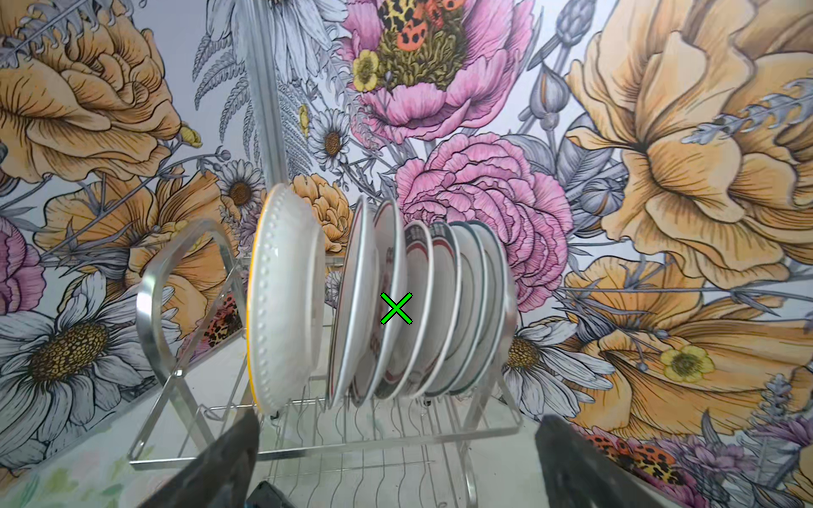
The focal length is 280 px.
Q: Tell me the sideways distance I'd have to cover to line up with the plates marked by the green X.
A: 4 mm to the left.
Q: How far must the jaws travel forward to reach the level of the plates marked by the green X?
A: ~115 mm.
